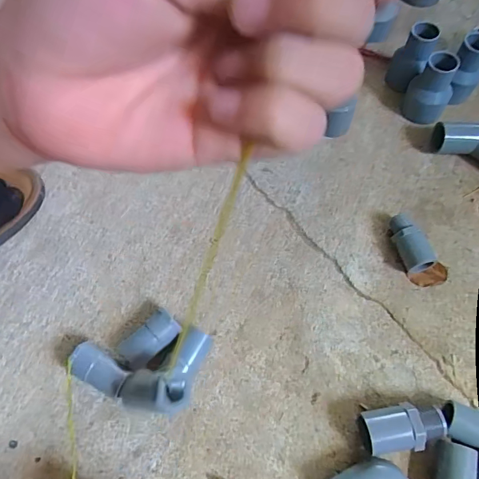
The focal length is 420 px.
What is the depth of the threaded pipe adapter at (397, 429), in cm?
33.5
